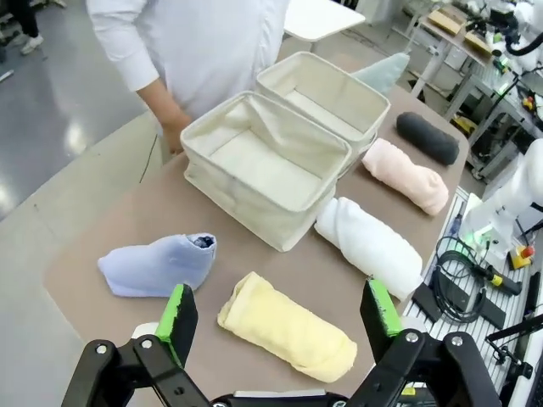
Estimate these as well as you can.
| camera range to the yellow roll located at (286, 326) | 45.7 cm |
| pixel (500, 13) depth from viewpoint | 53.1 cm |
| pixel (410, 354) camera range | 8.3 cm |
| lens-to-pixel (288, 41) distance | 288.4 cm |
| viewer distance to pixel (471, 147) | 215.6 cm |
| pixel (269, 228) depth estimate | 55.7 cm |
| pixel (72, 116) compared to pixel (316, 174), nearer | pixel (316, 174) |
